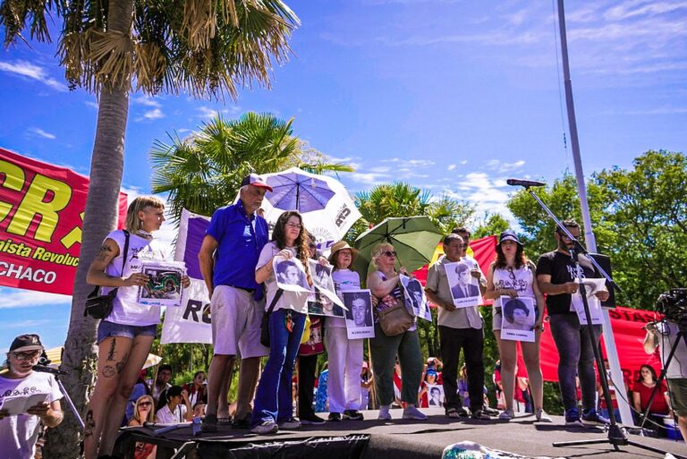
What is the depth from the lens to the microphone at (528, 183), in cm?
464.5
